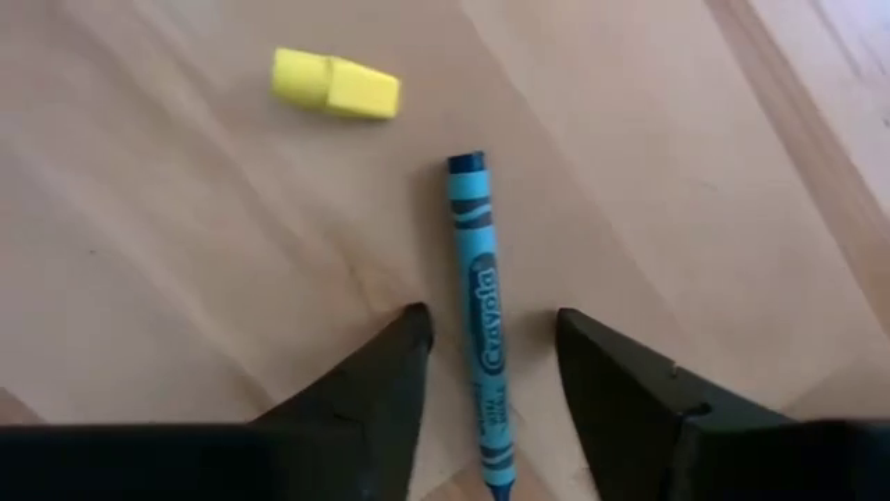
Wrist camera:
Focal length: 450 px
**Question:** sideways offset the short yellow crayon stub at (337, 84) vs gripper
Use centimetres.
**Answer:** 3.0 cm left

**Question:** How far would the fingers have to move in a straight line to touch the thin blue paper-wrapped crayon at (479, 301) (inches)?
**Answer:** 0.9 in

